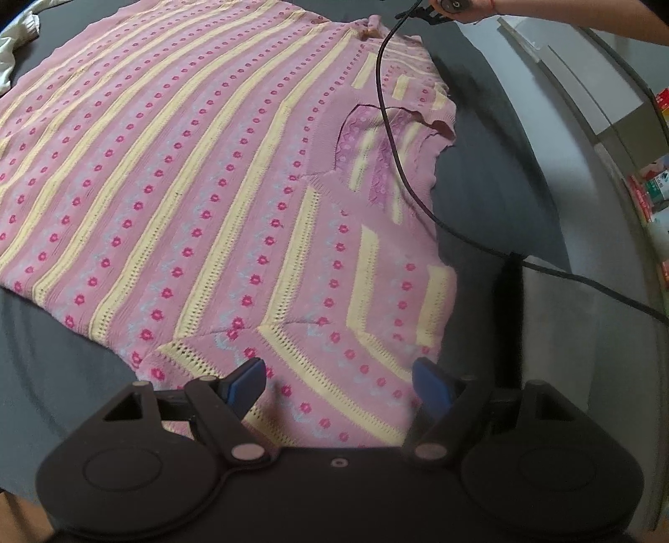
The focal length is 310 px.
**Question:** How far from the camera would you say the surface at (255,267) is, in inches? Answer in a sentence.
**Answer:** In this image, the depth of the surface at (255,267) is roughly 8.2 in.

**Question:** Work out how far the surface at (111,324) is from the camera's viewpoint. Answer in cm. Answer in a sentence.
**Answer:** The depth of the surface at (111,324) is 14.6 cm.

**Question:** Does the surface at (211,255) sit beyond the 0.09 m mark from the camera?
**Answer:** yes

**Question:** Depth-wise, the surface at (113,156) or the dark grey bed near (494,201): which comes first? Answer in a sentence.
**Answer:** Comparing the surface at (113,156) with the dark grey bed near (494,201), the nearer to the camera is the surface at (113,156).

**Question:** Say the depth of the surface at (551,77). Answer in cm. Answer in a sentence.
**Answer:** In camera coordinates, the surface at (551,77) has a depth of 42.2 cm.

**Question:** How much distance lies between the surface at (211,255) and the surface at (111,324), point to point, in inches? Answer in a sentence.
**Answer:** The Euclidean distance from the surface at (211,255) to the surface at (111,324) measures 3.2 in.

